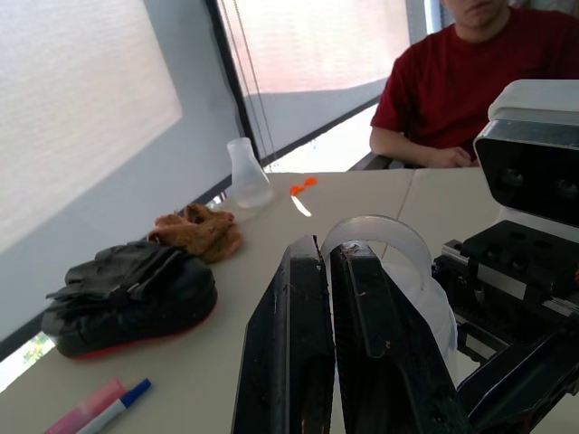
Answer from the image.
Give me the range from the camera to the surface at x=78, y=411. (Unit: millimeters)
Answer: Around 361 mm.
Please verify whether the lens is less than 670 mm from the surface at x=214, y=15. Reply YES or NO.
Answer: NO.
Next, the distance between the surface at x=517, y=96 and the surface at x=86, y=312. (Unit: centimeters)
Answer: Around 47.4 cm.
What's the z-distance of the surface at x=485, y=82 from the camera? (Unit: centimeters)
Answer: Around 92.9 cm.
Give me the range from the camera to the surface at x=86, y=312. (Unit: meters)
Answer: Around 0.432 m.
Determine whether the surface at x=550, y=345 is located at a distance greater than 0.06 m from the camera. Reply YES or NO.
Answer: YES.
